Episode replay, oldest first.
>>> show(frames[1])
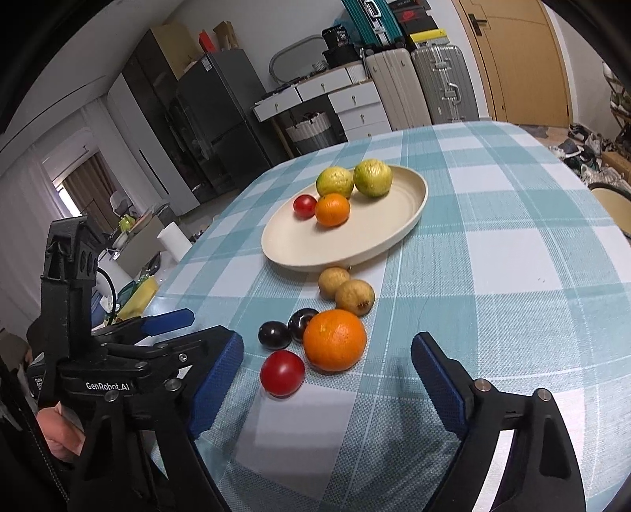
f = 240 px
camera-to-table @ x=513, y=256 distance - 154 millimetres
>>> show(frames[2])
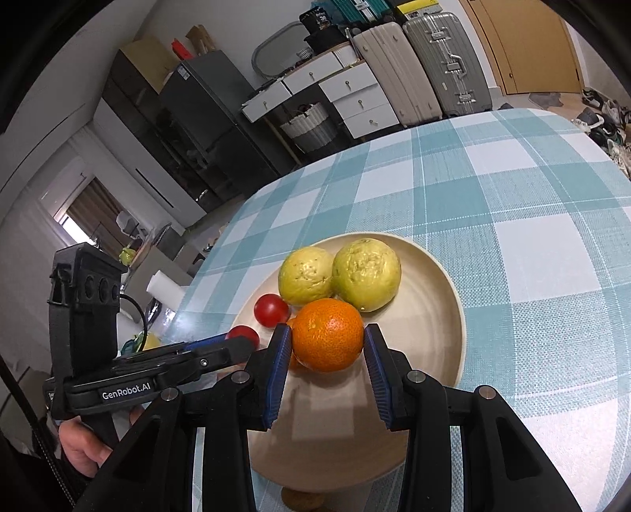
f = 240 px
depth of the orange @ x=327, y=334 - 113 millimetres
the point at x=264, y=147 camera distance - 1724 millimetres
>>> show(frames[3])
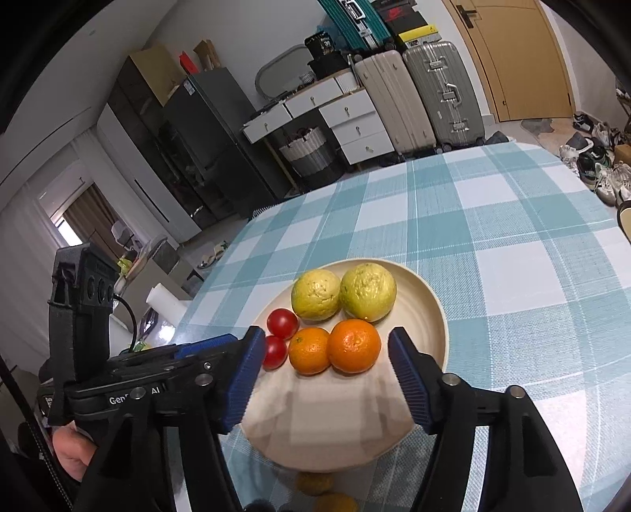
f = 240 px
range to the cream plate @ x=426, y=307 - 177 millimetres
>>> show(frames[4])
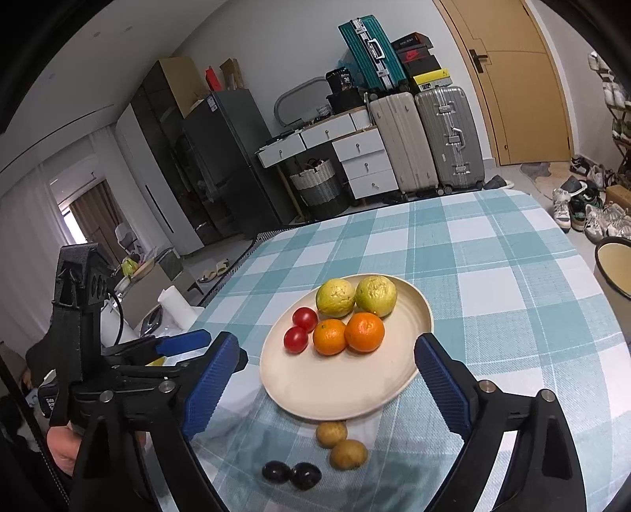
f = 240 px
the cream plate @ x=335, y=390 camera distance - 221 millimetres
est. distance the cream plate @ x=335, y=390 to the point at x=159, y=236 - 3534 millimetres
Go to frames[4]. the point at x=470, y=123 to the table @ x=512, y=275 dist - 1434 millimetres
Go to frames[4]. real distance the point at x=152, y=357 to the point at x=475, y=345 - 306 millimetres
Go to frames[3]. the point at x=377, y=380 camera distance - 168 millimetres
